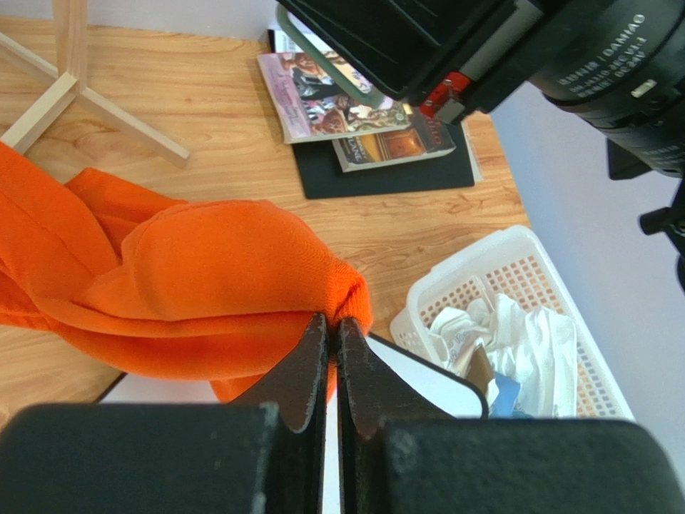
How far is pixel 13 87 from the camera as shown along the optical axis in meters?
0.473

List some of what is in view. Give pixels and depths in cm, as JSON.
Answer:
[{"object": "orange knit t-shirt", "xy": [196, 268], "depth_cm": 16.8}]

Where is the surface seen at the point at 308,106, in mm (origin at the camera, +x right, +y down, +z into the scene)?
(-45, -200, 614)

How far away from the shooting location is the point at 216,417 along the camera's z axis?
0.033m

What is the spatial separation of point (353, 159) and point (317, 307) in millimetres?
522

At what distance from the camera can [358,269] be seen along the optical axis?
24.29 inches

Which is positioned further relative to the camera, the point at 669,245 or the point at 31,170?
the point at 669,245

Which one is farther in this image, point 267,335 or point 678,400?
point 678,400

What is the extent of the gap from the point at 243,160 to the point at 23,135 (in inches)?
9.24

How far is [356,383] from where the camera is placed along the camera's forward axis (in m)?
0.088

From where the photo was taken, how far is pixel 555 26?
138 mm

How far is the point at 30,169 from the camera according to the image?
40.7 centimetres

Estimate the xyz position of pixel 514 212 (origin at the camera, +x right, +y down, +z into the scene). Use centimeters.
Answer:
(29.9, -7.8, 80.9)

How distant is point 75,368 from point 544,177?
0.774 meters

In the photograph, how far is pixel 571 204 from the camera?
0.798 meters

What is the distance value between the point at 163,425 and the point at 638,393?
89.6cm

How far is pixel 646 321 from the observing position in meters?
0.724

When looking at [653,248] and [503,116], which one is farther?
[503,116]
